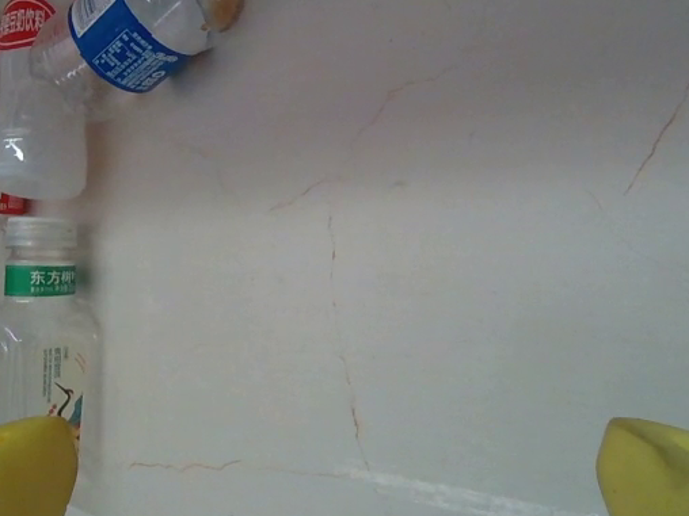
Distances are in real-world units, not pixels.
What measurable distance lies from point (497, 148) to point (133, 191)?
0.224m

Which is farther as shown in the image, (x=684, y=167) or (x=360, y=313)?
(x=360, y=313)

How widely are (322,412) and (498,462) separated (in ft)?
0.270

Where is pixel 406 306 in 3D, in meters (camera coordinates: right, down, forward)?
(0.026, 0.021, 0.227)

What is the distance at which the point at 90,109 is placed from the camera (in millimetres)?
309

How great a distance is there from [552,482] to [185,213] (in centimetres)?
22.5

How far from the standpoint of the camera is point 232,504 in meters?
0.279

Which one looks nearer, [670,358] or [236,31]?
[670,358]

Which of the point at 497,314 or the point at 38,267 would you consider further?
the point at 38,267

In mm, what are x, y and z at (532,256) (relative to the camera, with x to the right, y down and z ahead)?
(70, -1, 200)

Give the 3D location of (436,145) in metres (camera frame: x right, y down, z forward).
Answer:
(0.038, -0.047, 0.221)

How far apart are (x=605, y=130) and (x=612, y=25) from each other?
0.121 ft

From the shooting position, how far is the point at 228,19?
10.60 inches

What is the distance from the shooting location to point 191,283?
0.976ft

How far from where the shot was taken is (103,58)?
261 mm

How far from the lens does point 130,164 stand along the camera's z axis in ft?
1.078

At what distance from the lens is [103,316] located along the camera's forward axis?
0.343 meters

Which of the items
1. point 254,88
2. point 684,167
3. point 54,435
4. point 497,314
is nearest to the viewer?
point 54,435

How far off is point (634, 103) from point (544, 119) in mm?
29

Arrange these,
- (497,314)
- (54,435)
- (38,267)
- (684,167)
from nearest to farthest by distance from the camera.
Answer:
(54,435), (684,167), (497,314), (38,267)

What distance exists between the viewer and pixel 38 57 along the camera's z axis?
280 mm

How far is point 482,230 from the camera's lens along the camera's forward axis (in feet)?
0.690

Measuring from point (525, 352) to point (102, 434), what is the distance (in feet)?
0.910
